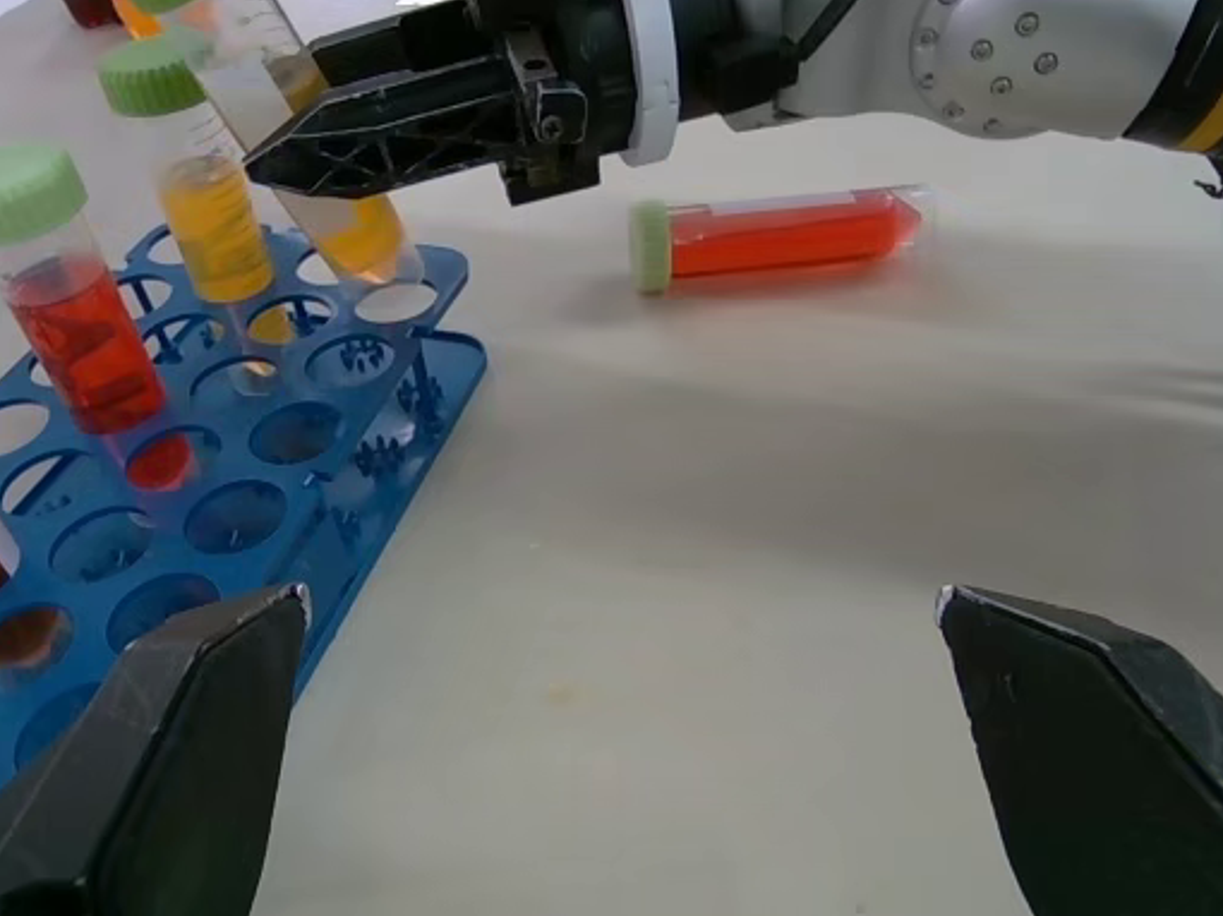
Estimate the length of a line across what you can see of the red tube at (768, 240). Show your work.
Real size ≈ 11.2 cm
Edge pixels: (632, 249), (917, 232)
Size in pixels = √((917 − 632)² + (249 − 232)²) = 286 px
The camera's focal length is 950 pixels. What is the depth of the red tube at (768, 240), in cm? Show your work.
Depth = focal length × real size ÷ size in pixels = 950 × 11.2 ÷ 286 = 37.2 cm
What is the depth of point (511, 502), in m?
0.319
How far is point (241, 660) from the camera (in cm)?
8.1
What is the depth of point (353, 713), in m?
0.270
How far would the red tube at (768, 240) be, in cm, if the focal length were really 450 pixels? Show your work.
Depth = focal length × real size ÷ size in pixels = 450 × 11.2 ÷ 286 = 17.6 cm
